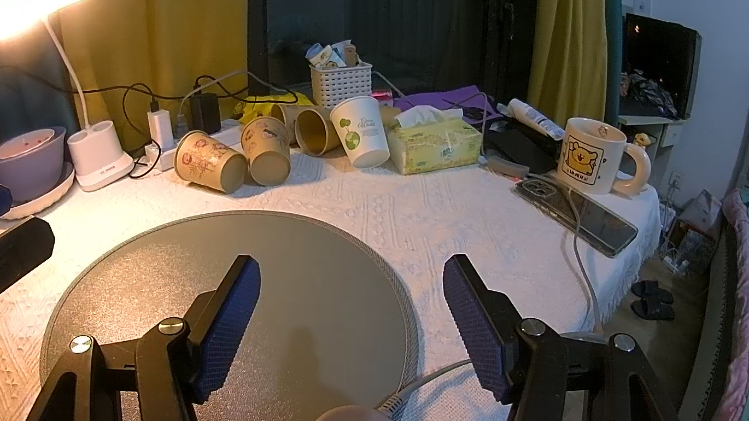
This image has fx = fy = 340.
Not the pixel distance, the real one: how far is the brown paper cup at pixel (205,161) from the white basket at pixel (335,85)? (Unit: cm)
28.1 centimetres or so.
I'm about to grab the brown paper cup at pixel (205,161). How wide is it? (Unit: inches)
Around 2.3 inches across.
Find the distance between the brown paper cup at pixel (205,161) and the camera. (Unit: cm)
Close to 39.1 centimetres.
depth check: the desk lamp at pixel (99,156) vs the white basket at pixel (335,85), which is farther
The white basket, I'd say.
